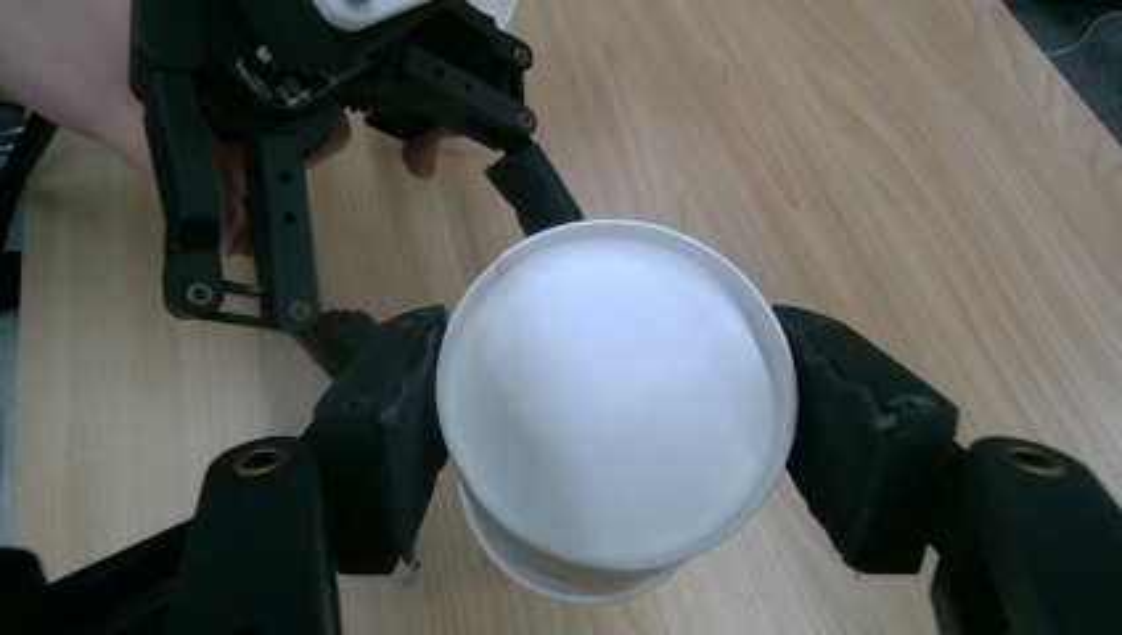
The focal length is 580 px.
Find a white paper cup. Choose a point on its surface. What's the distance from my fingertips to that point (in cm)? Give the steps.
Where the fingertips would meet: pixel (605, 350), depth ≈ 11.2 cm
White paper cup: pixel (617, 371), depth ≈ 8.5 cm
Ahead = object depth - fingertip depth = 8.5 - 11.2 = -2.7 cm
Right of the fingertips ≈ 0.0 cm
Down from the fingertips ≈ 0.2 cm
Total distance = √(ahead² + right² + down²) = √((-2.7)² + 0.0² + 0.2²) = 2.7 cm
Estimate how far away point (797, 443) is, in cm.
8.7
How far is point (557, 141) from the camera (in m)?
0.328
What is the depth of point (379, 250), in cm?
30.5
